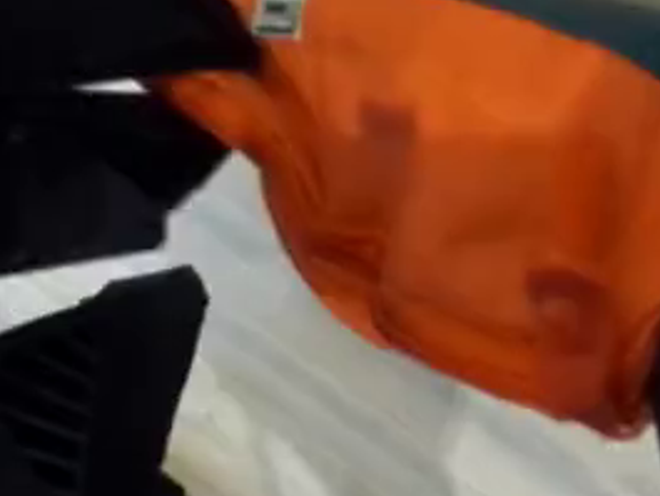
In this photo, of point x=26, y=23 and point x=115, y=230, the one closer to the camera is point x=26, y=23.
Seen from the camera, point x=205, y=424 lies further off than point x=267, y=233 by about eight centimetres.
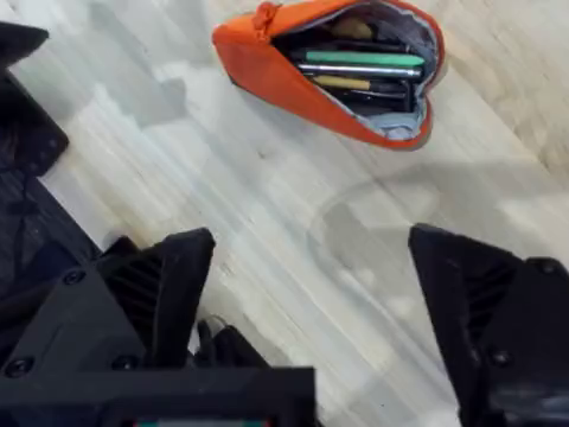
In this photo, of point x=446, y=113 and point x=349, y=408, the one closer to the camera is point x=446, y=113.
Seen from the camera, point x=168, y=222 lies further off than the green pen near x=357, y=57 by about twelve centimetres.
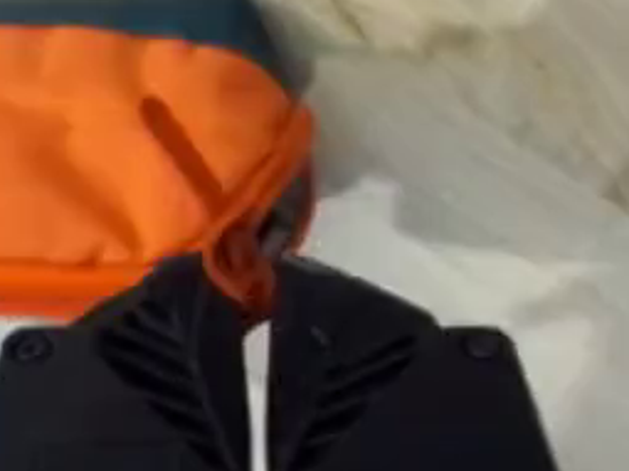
In this photo, of point x=580, y=309 and point x=72, y=97, the one closer to the camera is point x=72, y=97.
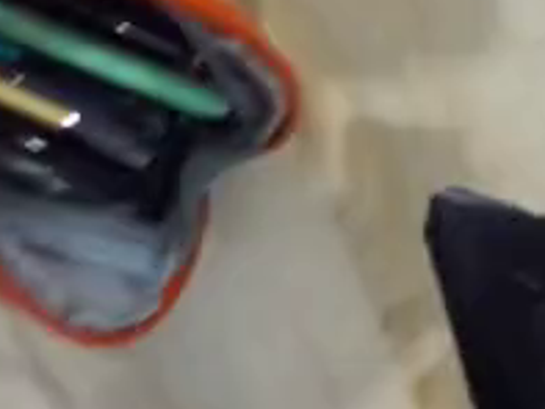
In this photo, of point x=280, y=103 and point x=300, y=261, the one closer to the camera is point x=280, y=103.
